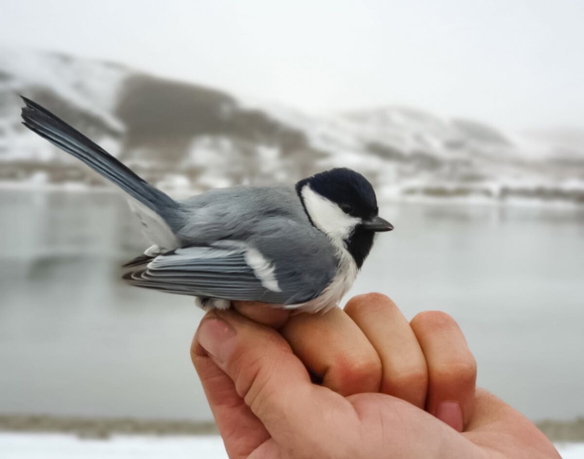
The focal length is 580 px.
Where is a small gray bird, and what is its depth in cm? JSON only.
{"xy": [241, 231], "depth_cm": 18.8}
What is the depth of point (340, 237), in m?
0.202
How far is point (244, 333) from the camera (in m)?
0.184
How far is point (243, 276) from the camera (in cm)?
18.2
